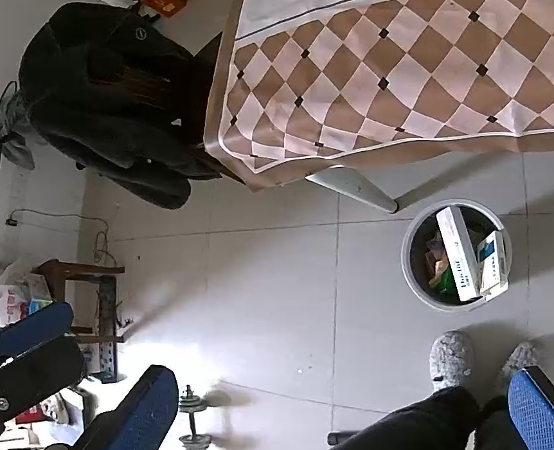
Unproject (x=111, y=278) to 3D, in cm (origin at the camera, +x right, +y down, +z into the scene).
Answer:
(-93.2, 28.0, 207.3)

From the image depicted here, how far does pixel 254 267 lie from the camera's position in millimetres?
1466

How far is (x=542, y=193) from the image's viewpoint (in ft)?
2.985

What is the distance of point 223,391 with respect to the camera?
145.9 centimetres

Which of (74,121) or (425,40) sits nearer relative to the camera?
(425,40)

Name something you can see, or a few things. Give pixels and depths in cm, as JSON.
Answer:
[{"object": "dark coat", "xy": [108, 95], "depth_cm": 96.7}, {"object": "dumbbell", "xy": [194, 441], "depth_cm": 141.8}]

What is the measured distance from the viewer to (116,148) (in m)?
0.968

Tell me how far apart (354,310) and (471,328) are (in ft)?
1.211

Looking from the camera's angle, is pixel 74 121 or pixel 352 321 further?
pixel 352 321

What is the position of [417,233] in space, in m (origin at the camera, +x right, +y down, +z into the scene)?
(0.321, 0.016, 0.874)

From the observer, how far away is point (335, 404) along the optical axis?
46.33 inches

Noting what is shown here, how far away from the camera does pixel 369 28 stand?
18.42 inches

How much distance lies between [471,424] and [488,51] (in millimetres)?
799

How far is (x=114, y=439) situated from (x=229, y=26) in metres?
0.693

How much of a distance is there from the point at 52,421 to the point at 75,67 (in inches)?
100.32

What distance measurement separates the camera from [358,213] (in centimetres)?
125.0

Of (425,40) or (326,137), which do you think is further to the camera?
(326,137)

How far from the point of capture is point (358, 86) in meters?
0.460
